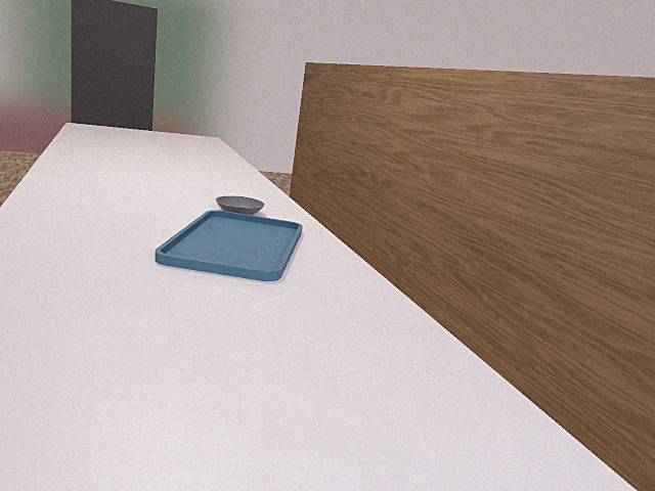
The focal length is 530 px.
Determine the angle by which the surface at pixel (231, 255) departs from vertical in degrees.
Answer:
90
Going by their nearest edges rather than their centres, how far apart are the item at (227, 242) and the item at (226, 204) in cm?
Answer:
0.9
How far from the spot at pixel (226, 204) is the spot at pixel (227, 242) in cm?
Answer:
22.4
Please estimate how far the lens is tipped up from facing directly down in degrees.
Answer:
73
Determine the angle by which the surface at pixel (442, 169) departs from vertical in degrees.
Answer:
0
